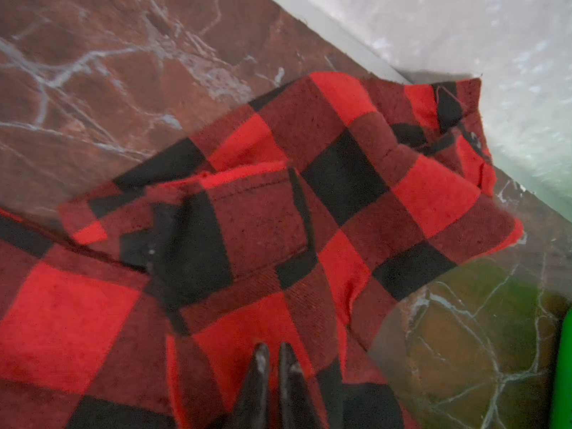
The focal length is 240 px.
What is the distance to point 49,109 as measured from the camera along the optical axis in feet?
0.314

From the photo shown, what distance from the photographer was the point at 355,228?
0.467 feet

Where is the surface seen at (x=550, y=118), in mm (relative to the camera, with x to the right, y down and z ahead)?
(205, -71, 204)

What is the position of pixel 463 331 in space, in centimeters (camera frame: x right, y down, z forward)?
(12.8, 8.0, 18.5)

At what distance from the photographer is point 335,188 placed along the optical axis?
139 millimetres

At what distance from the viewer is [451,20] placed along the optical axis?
0.528ft

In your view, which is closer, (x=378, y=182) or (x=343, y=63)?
(x=378, y=182)

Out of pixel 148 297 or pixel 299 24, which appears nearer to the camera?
pixel 148 297

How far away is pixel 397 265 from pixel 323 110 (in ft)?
0.299

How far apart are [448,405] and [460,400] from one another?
0.041 feet

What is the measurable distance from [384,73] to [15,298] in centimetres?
24.0

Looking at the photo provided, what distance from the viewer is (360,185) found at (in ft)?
0.443

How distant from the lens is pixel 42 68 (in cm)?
9.5

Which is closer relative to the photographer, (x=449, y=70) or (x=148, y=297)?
(x=148, y=297)

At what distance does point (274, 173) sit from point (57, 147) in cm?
9.3

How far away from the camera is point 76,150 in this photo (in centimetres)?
9.9

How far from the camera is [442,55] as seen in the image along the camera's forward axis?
182 mm
